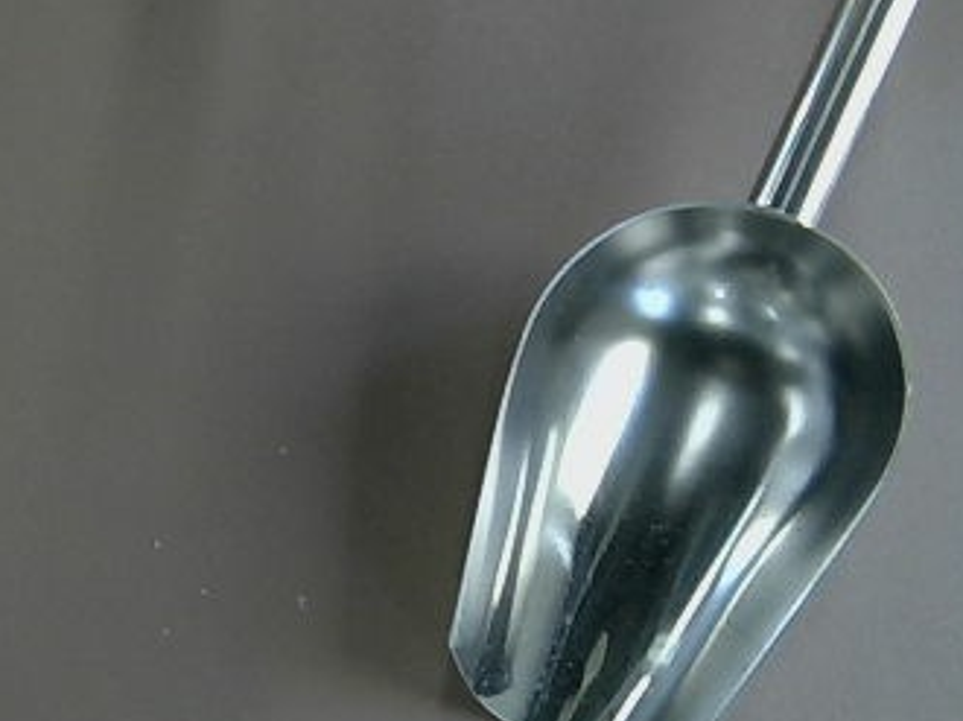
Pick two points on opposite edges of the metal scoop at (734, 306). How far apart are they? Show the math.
Real size: about 8.4 cm
Endpoints: (585, 249), (904, 371)
Apparent size = sqrt((904 - 585)^2 + (371 - 249)^2) = 342 px
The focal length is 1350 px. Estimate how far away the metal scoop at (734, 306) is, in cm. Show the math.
Depth = focal length * real size / apparent size = 1350 * 8.4 / 342 = 33.2 cm
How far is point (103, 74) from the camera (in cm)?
39.4
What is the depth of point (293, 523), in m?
0.374
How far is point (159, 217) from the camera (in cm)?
38.7
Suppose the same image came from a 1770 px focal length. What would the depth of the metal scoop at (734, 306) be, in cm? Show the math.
Depth = focal length * real size / apparent size = 1770 * 8.4 / 342 = 43.5 cm
